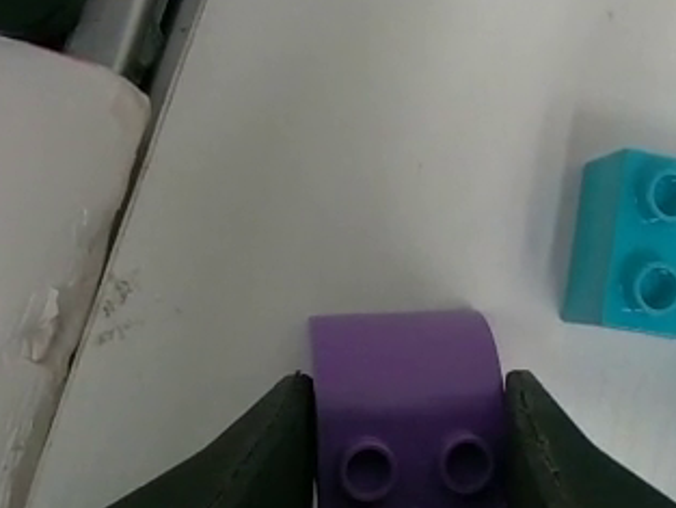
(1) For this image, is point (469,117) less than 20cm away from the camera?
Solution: Yep.
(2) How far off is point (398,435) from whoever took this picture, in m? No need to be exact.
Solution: 0.13m.
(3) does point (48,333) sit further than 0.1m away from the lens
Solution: Yep.
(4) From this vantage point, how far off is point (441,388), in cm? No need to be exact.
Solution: 13cm.
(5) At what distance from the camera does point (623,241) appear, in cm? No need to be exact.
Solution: 14cm.
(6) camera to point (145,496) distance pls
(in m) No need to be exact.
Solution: 0.10m.
